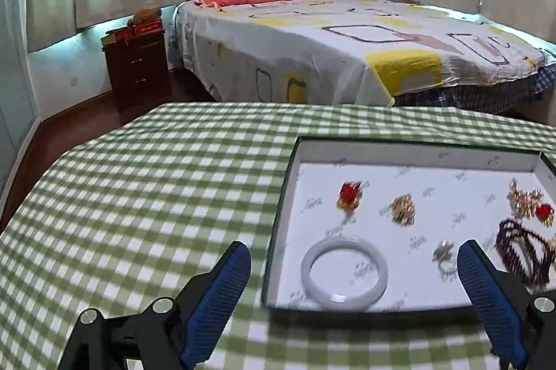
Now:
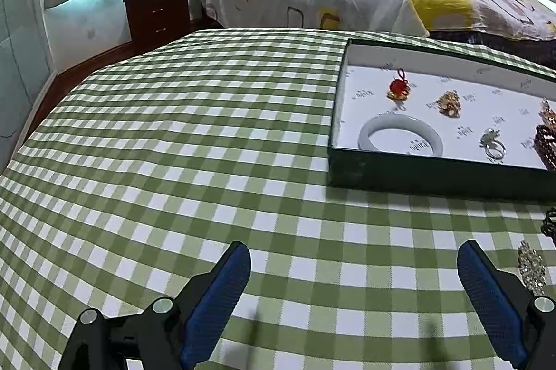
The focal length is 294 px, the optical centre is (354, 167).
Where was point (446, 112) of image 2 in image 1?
[398, 220]
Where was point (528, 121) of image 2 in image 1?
[493, 212]
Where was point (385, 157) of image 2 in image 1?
[317, 312]
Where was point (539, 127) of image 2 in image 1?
[502, 223]
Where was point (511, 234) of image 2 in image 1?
[454, 363]
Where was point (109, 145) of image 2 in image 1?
[78, 256]
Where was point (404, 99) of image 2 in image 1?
[354, 207]
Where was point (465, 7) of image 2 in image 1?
[433, 63]
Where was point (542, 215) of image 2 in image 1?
hidden
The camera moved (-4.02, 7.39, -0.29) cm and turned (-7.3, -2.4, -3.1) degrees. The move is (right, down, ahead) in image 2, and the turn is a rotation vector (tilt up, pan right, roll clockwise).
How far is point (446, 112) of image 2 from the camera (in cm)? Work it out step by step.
Same point in image 1: (398, 220)
Lens distortion: small
Without the rotation = (398, 220) rotated by (7.3, 2.4, 3.1) degrees = (408, 185)
Parallax in y = 185 - 112 = 73 px
Pixels from centre = 185 - 167 = 18 px
Depth = (focal length * move down - pixels from centre * move ahead) / parallax = (294 * 7.39 - 18 * (-0.29)) / 73 = (2172.66 - (-5.22)) / 73 = 2177.88 / 73 = 29.8 cm
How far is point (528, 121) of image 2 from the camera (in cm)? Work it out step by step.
Same point in image 1: (493, 212)
Lens distortion: too large to triangulate
Depth by eye: about 30.1 cm
